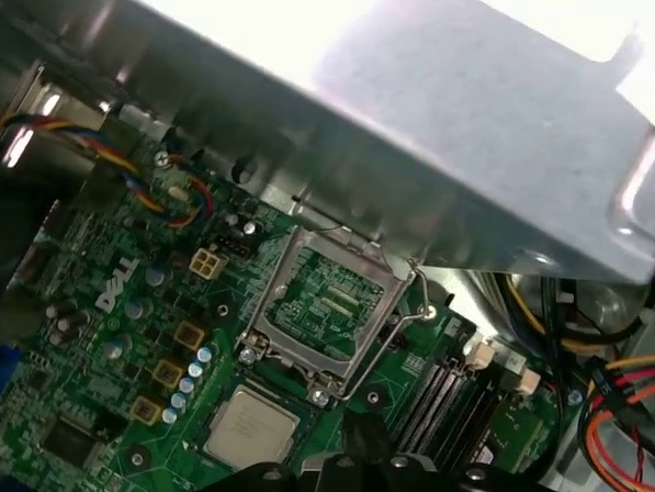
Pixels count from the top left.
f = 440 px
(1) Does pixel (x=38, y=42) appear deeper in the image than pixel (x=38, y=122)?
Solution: Yes.
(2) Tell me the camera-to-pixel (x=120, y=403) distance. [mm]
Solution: 191
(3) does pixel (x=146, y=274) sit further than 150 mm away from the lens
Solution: Yes.
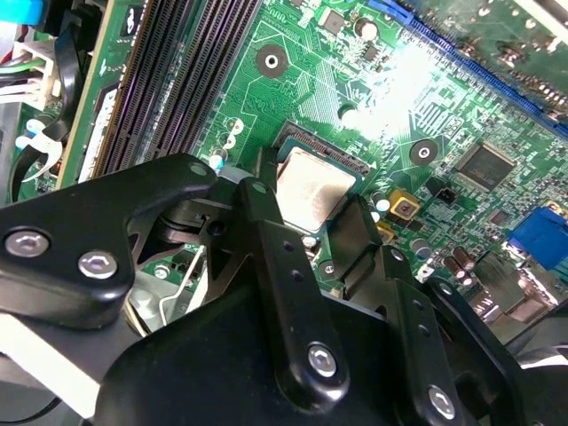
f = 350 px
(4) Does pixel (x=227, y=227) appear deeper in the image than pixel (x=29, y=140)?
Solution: No.
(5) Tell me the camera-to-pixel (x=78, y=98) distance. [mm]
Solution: 108
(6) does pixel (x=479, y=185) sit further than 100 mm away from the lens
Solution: Yes.
